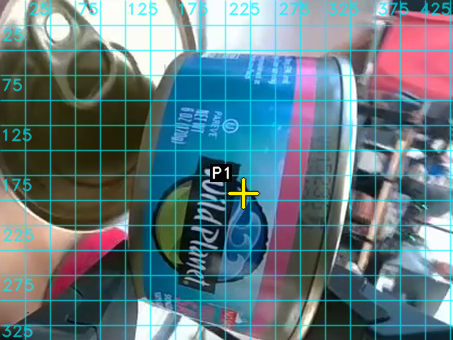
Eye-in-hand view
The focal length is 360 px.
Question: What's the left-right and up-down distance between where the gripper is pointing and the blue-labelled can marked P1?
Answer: 0.4 centimetres right, then 2.9 centimetres up

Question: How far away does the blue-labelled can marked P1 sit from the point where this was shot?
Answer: approximately 7.8 centimetres

